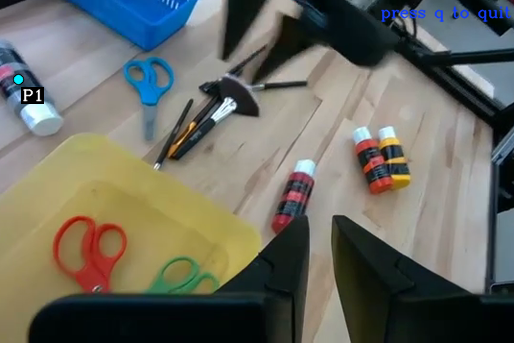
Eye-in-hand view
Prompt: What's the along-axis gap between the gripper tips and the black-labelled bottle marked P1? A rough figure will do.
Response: 0.20 meters

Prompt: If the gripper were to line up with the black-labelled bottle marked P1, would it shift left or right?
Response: Left

